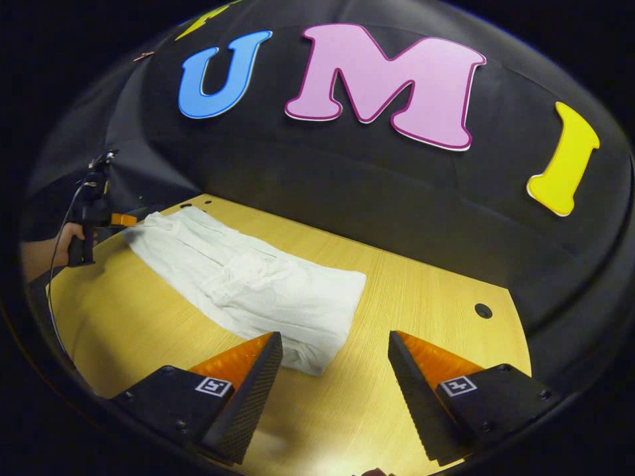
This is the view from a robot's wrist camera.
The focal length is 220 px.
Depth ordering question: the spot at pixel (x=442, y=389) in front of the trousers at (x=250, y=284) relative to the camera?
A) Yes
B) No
A
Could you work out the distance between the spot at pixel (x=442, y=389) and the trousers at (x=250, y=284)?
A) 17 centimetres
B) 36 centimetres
B
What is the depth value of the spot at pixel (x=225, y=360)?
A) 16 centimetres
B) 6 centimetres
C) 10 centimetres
C
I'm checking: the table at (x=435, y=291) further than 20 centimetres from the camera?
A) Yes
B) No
A
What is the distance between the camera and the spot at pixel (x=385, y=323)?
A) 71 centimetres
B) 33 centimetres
B
